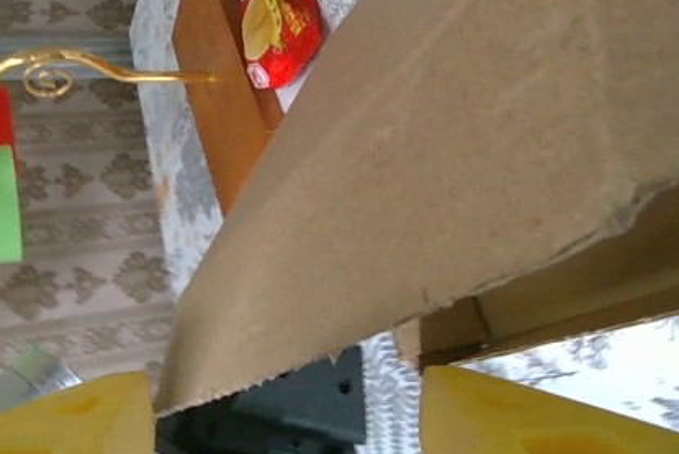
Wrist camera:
**Question:** A crop window starts centred on the image; to bring it closer to the orange-brown wooden board at [236, 117], should it slide right or left?
1) left 2) right
**Answer:** 1) left

**Question:** If the image were flipped top to bottom before planning, on which side, right or left, would the cardboard at [575, 36] appear?
1) left 2) right
**Answer:** 2) right

